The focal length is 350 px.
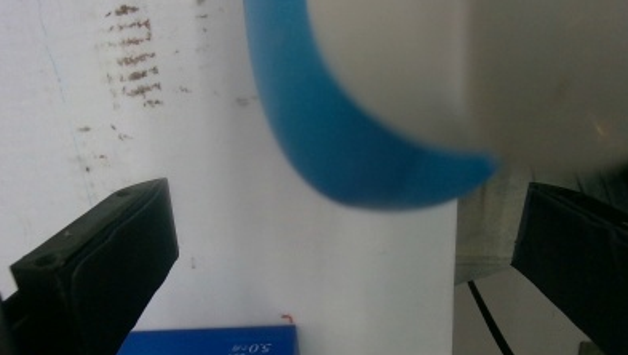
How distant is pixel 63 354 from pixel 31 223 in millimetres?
297

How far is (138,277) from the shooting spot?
0.074 m

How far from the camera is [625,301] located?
6.4cm

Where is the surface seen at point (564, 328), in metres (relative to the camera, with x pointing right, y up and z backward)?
(0.779, -0.469, -1.074)

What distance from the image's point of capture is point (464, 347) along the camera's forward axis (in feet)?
3.618

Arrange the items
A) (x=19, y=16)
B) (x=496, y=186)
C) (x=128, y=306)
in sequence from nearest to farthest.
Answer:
1. (x=128, y=306)
2. (x=19, y=16)
3. (x=496, y=186)

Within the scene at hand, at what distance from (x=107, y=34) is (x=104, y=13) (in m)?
0.014

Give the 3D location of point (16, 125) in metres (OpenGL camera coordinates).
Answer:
(-0.230, 0.040, -0.264)

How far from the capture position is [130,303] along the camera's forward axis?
7.1 cm

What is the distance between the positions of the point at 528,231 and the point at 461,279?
0.393 m

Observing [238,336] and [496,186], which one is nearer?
[238,336]

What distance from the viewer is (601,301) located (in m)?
0.068

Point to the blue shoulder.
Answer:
[347, 147]

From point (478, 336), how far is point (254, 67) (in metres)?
1.161

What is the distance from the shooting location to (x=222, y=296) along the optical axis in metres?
0.299

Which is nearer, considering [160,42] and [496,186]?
[160,42]

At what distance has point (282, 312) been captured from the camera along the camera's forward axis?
30.2 centimetres

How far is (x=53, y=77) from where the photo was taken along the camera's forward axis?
0.256 meters
